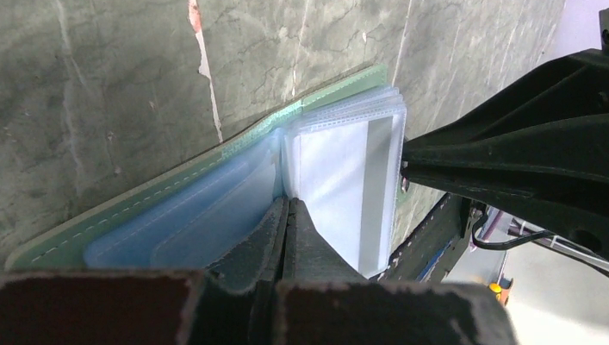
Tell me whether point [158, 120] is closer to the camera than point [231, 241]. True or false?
True
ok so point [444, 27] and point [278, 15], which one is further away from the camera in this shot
Point [444, 27] lies farther out.
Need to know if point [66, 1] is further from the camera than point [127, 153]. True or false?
False
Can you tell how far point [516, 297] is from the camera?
It's 103.8 cm away.
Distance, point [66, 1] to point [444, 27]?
Roughly 20.8 cm in a straight line.
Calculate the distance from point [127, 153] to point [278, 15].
Roughly 6.6 cm.
